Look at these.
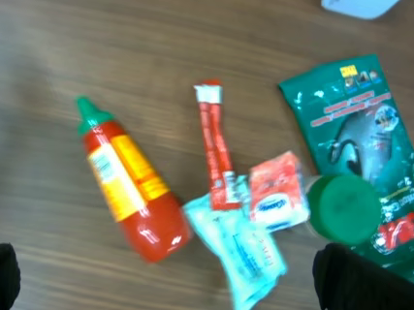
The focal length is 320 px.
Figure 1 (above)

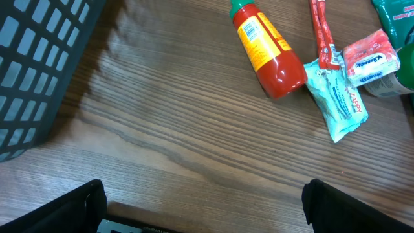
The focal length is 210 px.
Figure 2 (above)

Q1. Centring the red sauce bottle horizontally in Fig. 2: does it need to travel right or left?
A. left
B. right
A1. A

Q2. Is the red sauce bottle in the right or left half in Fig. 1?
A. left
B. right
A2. A

